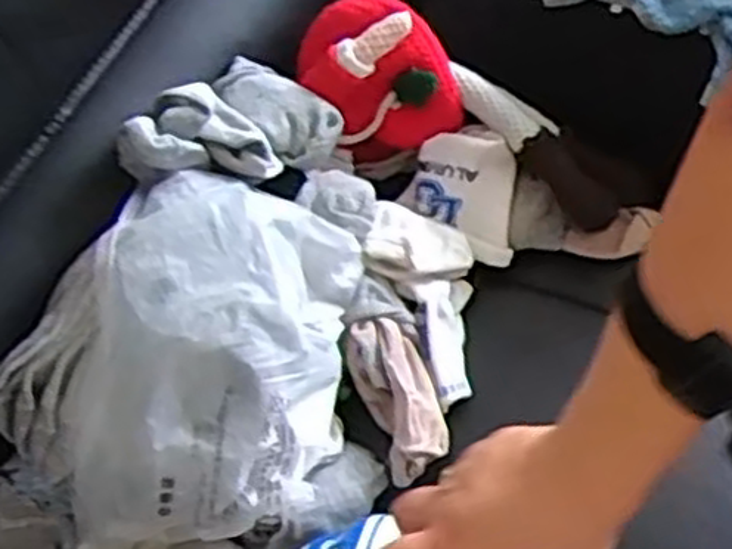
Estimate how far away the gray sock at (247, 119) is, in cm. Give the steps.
Endpoints: (116, 147), (342, 116)
Physical size ≈ 14.7 cm
Size in the image = √((342 − 116)² + (147 − 116)²) = 228 px
Focal length ≈ 1010 px
Distance from the camera = focal length × physical size / size in the image = 1010 × 14.7 / 228 = 65.1 cm
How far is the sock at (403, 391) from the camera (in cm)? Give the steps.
Endpoints: (363, 319), (419, 477)
Physical size ≈ 10.6 cm
Size in the image = √((419 − 363)² + (477 − 319)²) = 168 px
Distance from the camera = focal length × physical size / size in the image = 1010 × 10.6 / 168 = 63.7 cm
